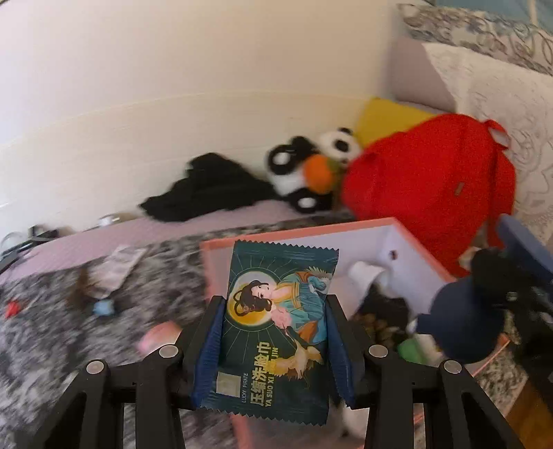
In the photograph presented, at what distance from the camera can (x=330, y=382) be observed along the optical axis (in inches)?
3.43

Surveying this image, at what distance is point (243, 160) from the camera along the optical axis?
0.72m

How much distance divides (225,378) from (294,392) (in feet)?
0.10

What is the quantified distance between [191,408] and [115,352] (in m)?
0.32

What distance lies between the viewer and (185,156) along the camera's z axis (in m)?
0.64

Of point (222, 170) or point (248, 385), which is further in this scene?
point (222, 170)

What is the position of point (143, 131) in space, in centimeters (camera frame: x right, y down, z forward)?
(-36.2, -27.8, 54.7)

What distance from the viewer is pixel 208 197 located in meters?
0.60

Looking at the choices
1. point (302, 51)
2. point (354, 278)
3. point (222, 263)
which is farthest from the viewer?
point (302, 51)

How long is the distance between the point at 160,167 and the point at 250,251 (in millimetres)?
631

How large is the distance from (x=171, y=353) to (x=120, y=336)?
0.32 meters

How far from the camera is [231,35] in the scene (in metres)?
0.48

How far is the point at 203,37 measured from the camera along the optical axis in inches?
18.19

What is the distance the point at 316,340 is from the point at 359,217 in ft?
1.49

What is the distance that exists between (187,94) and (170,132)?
0.12 meters

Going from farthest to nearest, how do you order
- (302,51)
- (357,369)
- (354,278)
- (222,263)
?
(302,51)
(354,278)
(222,263)
(357,369)

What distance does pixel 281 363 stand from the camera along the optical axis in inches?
3.58

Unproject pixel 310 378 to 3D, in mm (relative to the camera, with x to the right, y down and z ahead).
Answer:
(17, 65, 88)

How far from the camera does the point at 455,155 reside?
0.42m

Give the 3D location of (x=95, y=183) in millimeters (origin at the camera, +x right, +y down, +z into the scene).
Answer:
(-534, -141, 552)

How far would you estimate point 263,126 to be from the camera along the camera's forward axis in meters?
0.69

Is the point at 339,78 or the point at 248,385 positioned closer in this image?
the point at 248,385

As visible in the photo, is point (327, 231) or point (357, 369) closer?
point (357, 369)
